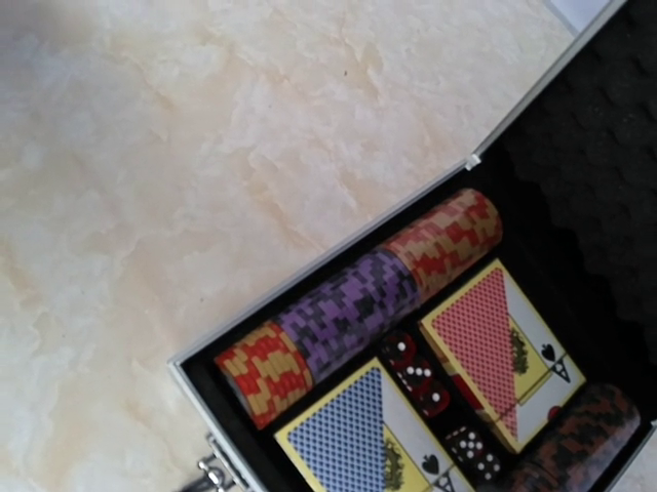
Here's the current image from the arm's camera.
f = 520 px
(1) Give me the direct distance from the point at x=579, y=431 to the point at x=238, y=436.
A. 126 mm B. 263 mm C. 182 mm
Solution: C
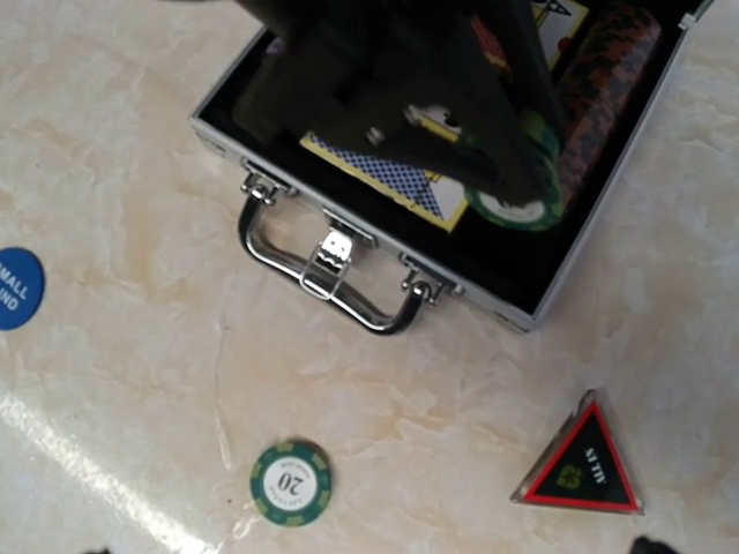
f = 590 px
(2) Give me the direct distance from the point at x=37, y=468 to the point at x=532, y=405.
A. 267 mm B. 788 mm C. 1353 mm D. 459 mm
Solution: A
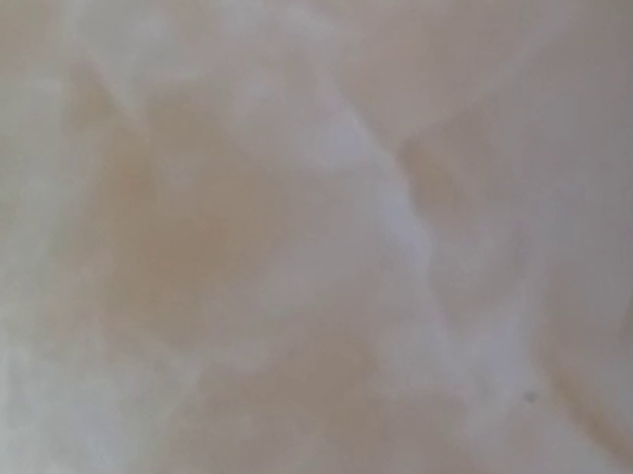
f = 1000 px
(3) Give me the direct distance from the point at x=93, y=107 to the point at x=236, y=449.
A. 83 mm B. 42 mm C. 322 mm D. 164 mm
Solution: B
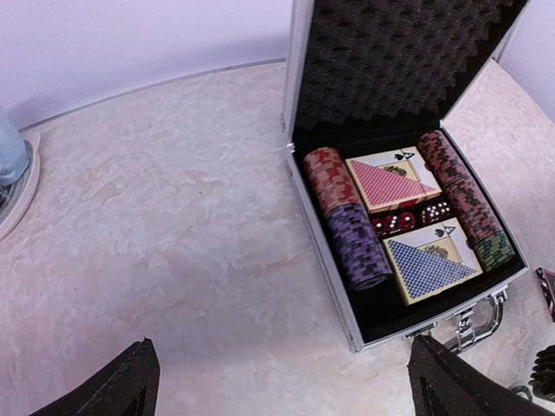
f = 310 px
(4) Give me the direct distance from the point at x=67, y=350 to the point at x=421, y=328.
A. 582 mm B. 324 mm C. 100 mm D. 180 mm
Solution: B
